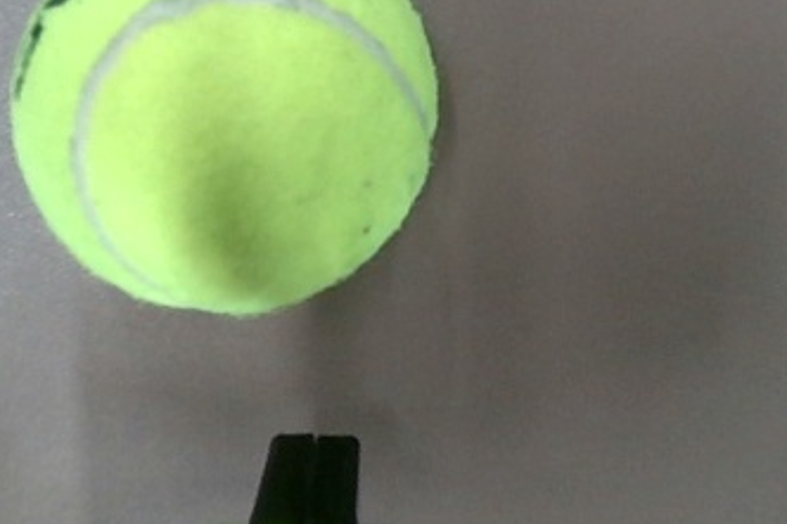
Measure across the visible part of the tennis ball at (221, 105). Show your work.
True size ≈ 6.4 cm
Endpoints: (13, 105), (434, 105)
Size in pixels = 434 - 13 = 421 px
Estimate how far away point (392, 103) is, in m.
0.14
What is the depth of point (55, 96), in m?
0.13
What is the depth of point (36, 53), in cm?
13.3
